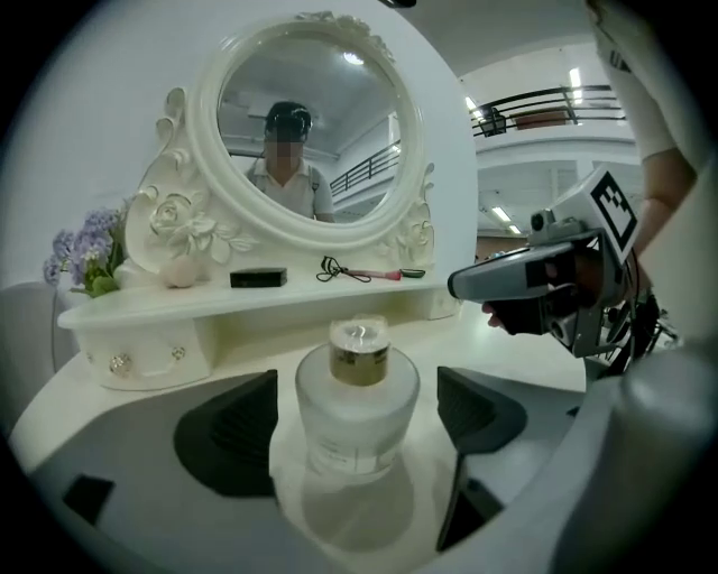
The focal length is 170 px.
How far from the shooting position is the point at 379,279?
286mm

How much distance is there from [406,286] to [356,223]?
0.160 metres

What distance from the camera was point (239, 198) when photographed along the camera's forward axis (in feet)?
0.646

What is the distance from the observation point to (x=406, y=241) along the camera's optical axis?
0.411 meters

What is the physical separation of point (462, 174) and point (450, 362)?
0.762m

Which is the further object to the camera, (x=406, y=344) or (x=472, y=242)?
(x=472, y=242)

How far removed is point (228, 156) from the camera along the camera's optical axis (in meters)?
0.176

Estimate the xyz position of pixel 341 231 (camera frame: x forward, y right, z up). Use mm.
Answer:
(296, -33, 101)

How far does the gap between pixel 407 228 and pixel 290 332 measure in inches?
14.00

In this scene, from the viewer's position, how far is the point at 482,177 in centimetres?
226.8

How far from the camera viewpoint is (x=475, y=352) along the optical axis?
9.20 inches

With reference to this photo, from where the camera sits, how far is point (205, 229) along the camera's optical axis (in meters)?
0.185

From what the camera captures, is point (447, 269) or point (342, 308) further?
point (447, 269)

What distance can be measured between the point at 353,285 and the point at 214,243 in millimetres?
215

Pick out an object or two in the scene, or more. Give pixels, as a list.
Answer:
- narrower gold-banded cap (359, 361)
- oval mirror (309, 130)

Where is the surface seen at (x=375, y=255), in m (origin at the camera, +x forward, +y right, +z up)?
(0.370, 0.034, 0.072)

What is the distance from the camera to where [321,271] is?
11.78 inches

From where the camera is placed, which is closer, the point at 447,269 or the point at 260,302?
the point at 260,302
